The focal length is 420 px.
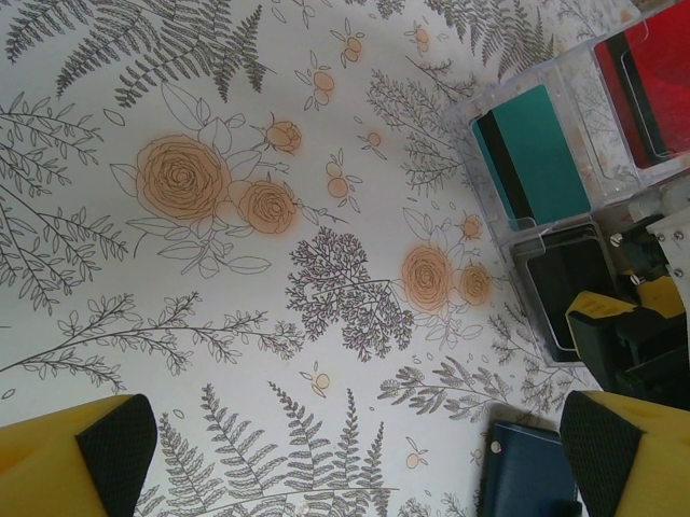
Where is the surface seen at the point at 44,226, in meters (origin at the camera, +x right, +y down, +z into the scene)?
(-0.115, -0.012, 0.157)

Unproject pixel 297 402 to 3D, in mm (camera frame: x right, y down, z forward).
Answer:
(-25, 69, 201)

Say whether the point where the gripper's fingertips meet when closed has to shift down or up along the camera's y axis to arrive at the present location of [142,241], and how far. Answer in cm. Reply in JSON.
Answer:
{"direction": "up", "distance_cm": 4.2}

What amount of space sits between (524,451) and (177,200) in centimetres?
24.4

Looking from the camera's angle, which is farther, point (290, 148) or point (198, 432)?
point (290, 148)

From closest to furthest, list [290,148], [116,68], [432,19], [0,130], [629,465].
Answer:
1. [629,465]
2. [0,130]
3. [116,68]
4. [290,148]
5. [432,19]

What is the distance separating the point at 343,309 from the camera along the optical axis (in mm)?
221

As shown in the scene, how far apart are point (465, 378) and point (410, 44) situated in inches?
8.64

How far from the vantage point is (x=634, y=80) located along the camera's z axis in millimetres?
258

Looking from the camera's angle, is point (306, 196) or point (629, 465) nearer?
point (629, 465)

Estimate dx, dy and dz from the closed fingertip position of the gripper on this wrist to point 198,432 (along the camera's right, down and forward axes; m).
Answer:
(-0.065, 0.039, 0.082)

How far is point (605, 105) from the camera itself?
0.864 ft

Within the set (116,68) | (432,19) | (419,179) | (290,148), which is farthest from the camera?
(432,19)

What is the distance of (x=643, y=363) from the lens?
7.34 inches

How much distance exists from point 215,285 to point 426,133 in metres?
0.168

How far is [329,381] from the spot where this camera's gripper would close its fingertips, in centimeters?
12.1

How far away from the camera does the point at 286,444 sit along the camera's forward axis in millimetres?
195

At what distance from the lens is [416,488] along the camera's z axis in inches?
9.07

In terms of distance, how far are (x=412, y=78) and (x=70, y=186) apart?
0.678ft

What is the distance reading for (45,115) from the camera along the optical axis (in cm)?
16.3

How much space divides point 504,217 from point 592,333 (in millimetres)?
111

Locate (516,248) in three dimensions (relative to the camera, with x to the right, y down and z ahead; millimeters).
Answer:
(116, -8, 288)

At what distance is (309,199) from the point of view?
0.220m

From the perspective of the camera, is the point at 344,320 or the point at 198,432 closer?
the point at 198,432

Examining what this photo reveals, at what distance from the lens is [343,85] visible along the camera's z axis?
0.242 meters

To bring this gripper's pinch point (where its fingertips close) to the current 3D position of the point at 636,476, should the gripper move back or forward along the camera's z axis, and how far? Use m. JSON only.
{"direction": "back", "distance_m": 0.024}

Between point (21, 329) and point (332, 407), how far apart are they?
0.135m
